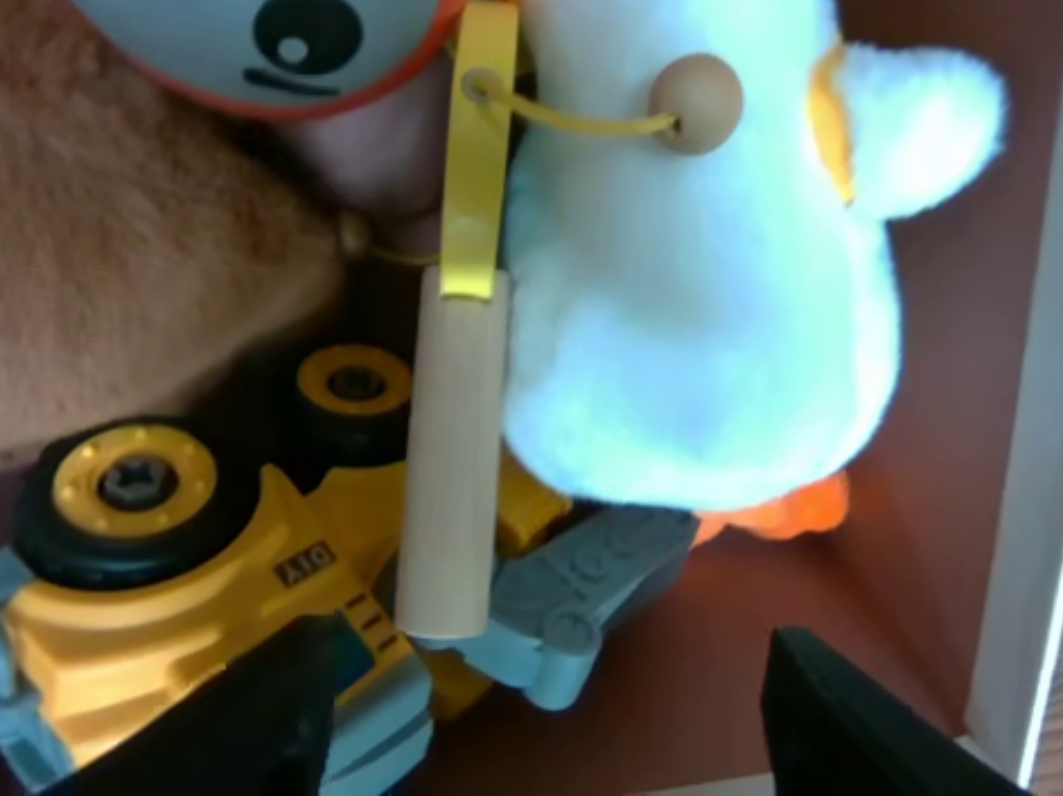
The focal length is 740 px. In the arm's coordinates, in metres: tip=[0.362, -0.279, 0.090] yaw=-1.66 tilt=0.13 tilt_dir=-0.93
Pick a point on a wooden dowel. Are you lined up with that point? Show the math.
Wooden dowel: at (443, 472)
Going straight down, the gripper lands at: (527, 493)
Gap right in the image ≈ -0.014 m
Gap up in the image ≈ 0.014 m
Image right, in the arm's axes = (cos(yaw), sin(yaw)) = (cos(-1.66), sin(-1.66)) = (-0.089, -0.996)
Image up, in the arm's axes = (-sin(yaw), cos(yaw)) = (0.996, -0.089)
Move = gap right · image right + gap up · image up = -0.014 · (-0.089, -0.996) + 0.014 · (0.996, -0.089) = (0.015, 0.013) m
Goal = tip + move = (0.362, -0.279) + (0.015, 0.013) = (0.377, -0.266) m
Length of the move = √(0.015² + 0.013²) = 0.01985 m
Lined up (within 0.02 m)? 0.01985 < 0.02, so yes
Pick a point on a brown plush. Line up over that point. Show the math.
Brown plush: at (32, 253)
Going straight down, the gripper lands at: (527, 493)
Gap right in the image ≈ -0.064 m
Gap up in the image ≈ 0.049 m
Image right, in the arm's axes = (cos(yaw), sin(yaw)) = (cos(-1.66), sin(-1.66)) = (-0.089, -0.996)
Image up, in the arm's axes = (-sin(yaw), cos(yaw)) = (0.996, -0.089)
Move = gap right · image right + gap up · image up = -0.064 · (-0.089, -0.996) + 0.049 · (0.996, -0.089) = (0.054, 0.059) m
Goal = tip + move = (0.362, -0.279) + (0.054, 0.059) = (0.416, -0.220) m
Length of the move = √(0.054² + 0.059²) = 0.080 m
Lined up before moving (within 0.02 m)? 0.080 ≥ 0.02, so no
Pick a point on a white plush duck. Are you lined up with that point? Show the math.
White plush duck: at (687, 278)
Going straight down, the gripper lands at: (527, 493)
Gap right in the image ≈ 0.021 m
Gap up in the image ≈ 0.043 m
Image right, in the arm's axes = (cos(yaw), sin(yaw)) = (cos(-1.66), sin(-1.66)) = (-0.089, -0.996)
Image up, in the arm's axes = (-sin(yaw), cos(yaw)) = (0.996, -0.089)
Move = gap right · image right + gap up · image up = 0.021 · (-0.089, -0.996) + 0.043 · (0.996, -0.089) = (0.041, -0.025) m
Goal = tip + move = (0.362, -0.279) + (0.041, -0.025) = (0.403, -0.304) m
Length of the move = √(0.041² + (-0.025)²) = 0.048 m
Lined up (within 0.02 m)? 0.048 ≥ 0.02, so no
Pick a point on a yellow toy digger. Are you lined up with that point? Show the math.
Yellow toy digger: at (168, 582)
Going straight down, the gripper lands at: (527, 493)
Gap right in the image ≈ -0.054 m
Gap up in the image ≈ 0.001 m
Image right, in the arm's axes = (cos(yaw), sin(yaw)) = (cos(-1.66), sin(-1.66)) = (-0.089, -0.996)
Image up, in the arm's axes = (-sin(yaw), cos(yaw)) = (0.996, -0.089)
Move = gap right · image right + gap up · image up = -0.054 · (-0.089, -0.996) + 0.001 · (0.996, -0.089) = (0.006, 0.054) m
Goal = tip + move = (0.362, -0.279) + (0.006, 0.054) = (0.368, -0.225) m
Length of the move = √(0.006² + 0.054²) = 0.054 m
Lined up (within 0.02 m)? 0.054 ≥ 0.02, so no
